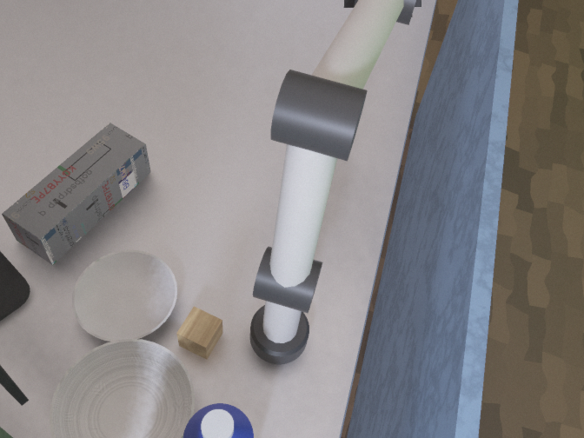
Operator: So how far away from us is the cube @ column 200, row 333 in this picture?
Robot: 73.0 cm
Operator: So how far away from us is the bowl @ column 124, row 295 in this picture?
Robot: 78.9 cm
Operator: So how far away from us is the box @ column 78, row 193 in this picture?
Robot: 79.6 cm
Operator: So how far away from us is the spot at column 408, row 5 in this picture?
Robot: 61.2 cm
